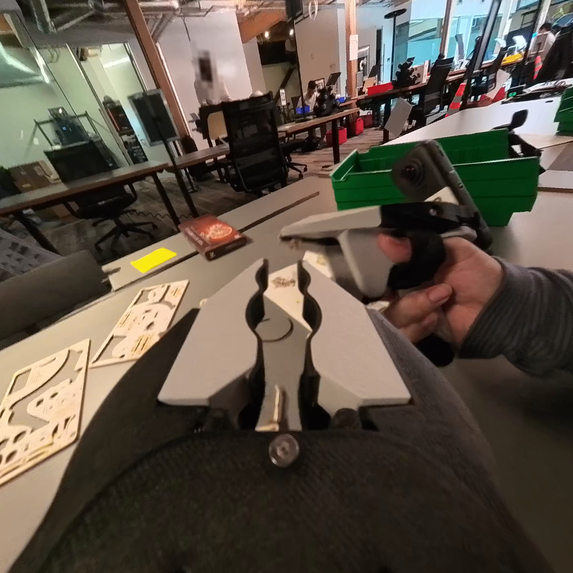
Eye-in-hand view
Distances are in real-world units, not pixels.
Q1. Kindly provide the distance between the spot at pixel x=436, y=399 and the spot at pixel x=319, y=101. Don't use digits.
A1. Three thousand seven hundred thirteen millimetres

Q2. Kindly provide the distance between the spot at pixel x=246, y=0 and the spot at pixel x=336, y=275. Don't use digits.
A2. Seven thousand five hundred twenty-three millimetres

Q3. Kindly provide the distance between the spot at pixel x=448, y=416 and the spot at pixel x=196, y=391. Don't use digits.
A3. Sixty-five millimetres

Q4. Is the spot at pixel x=448, y=416 further away from the camera than the spot at pixel x=336, y=275?
A4. No

Q5. Along the viewing direction, how far away is the spot at pixel x=319, y=101? Don't use digits.
A5. Two thousand nine hundred fifty-two millimetres

Q6. Depth to the spot at pixel x=15, y=188, please. Don't use digits.
A6. Four thousand one hundred ninety-three millimetres

